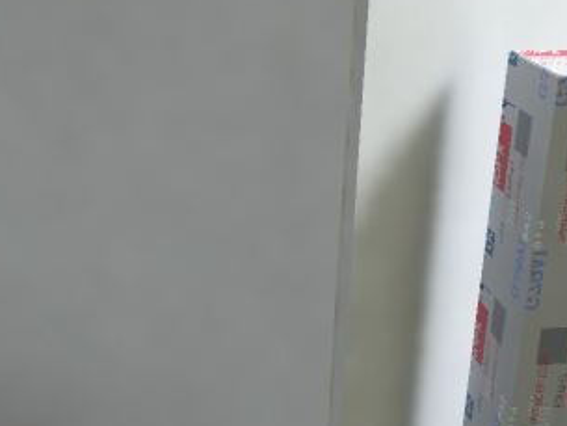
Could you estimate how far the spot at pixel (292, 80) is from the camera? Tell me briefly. About 0.309 m from the camera.
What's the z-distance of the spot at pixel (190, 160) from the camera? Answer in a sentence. The depth is 0.337 m.
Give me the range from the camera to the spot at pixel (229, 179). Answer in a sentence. Its depth is about 0.332 m.
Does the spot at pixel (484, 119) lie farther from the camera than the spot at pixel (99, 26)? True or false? True
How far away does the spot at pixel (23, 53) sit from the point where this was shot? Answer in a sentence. The camera is 0.359 m from the spot at pixel (23, 53).
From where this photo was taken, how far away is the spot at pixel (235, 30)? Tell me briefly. 0.314 m from the camera.
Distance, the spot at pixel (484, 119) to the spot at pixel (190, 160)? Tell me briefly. Estimated: 0.159 m.
